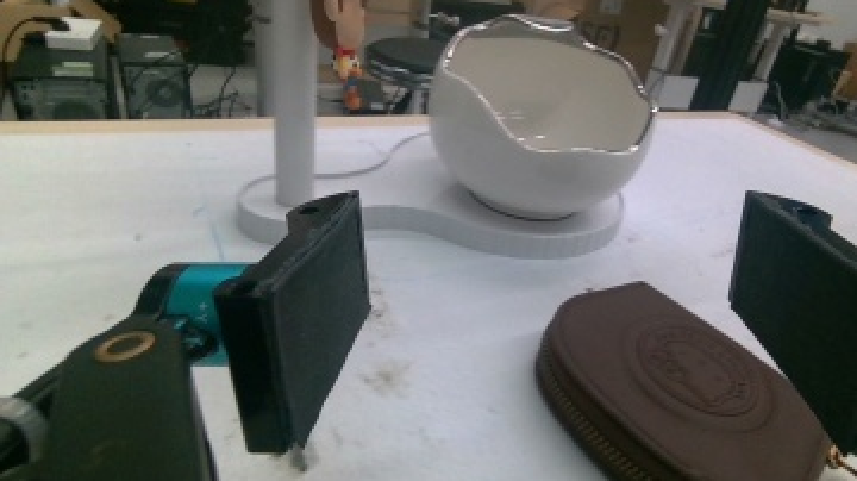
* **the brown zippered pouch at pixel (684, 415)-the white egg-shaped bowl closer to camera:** The brown zippered pouch.
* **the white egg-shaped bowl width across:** 0.128 m.
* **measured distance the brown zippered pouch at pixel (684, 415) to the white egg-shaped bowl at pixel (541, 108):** 0.236 m.
